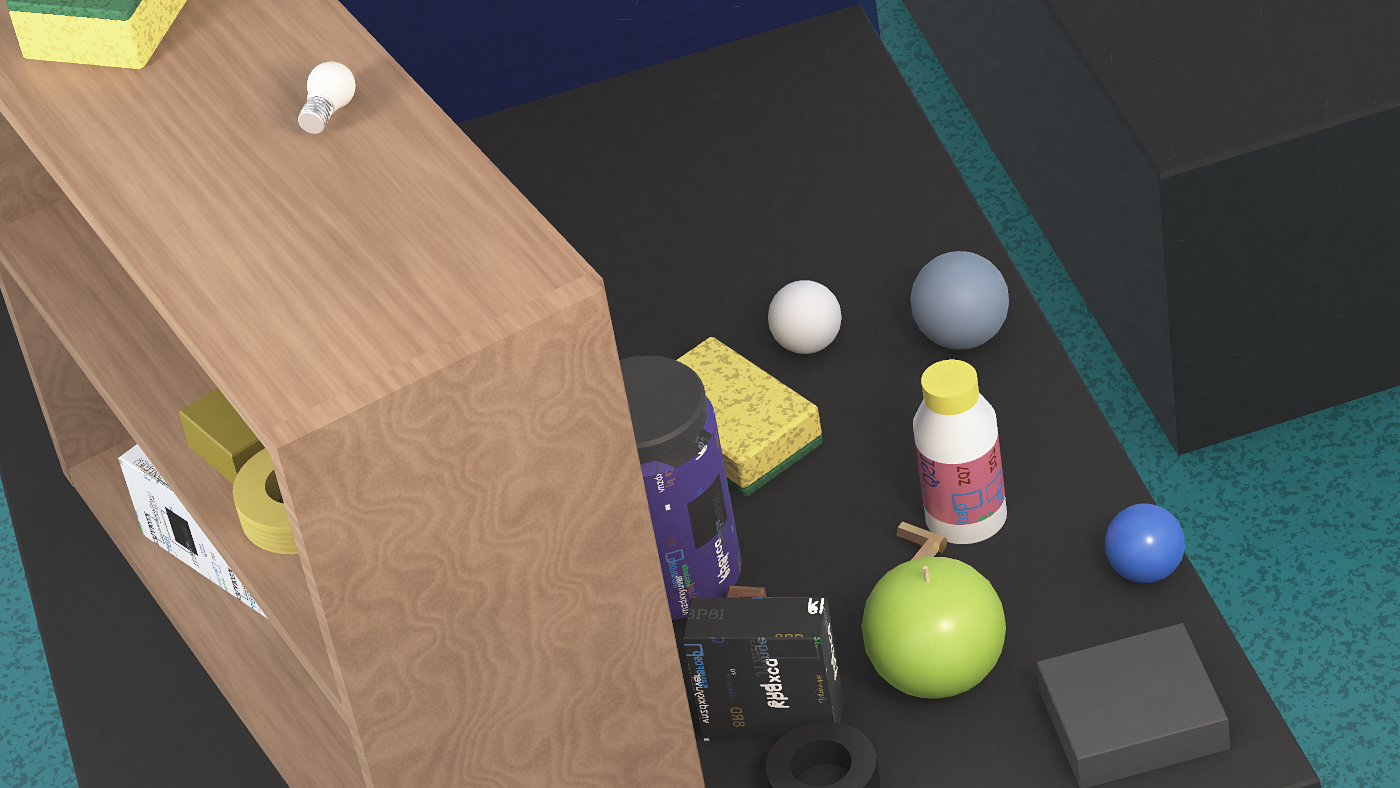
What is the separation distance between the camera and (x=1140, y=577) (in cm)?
206.7

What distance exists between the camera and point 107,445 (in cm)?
225.7

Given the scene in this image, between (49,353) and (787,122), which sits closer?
(49,353)

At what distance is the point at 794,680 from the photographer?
200.3 centimetres

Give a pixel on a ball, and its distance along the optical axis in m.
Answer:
[804, 317], 2.229 m

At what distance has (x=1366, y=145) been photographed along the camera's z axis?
3.030m

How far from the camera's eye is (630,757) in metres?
1.929

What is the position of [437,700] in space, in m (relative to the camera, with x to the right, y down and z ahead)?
(-0.125, 0.145, 1.834)

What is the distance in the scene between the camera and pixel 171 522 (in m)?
2.157

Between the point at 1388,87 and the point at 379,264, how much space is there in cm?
143.6

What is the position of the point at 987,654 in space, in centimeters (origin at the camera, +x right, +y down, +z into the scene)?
(15.0, 13.6, 201.2)

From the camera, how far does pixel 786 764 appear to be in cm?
199.9

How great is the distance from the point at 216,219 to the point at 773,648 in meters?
0.380

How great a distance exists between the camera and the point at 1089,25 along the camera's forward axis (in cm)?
313.5

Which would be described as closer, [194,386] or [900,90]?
[194,386]

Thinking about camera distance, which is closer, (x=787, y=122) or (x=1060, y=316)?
(x=787, y=122)

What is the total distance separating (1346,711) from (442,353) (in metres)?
1.404

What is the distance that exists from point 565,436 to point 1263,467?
4.865ft
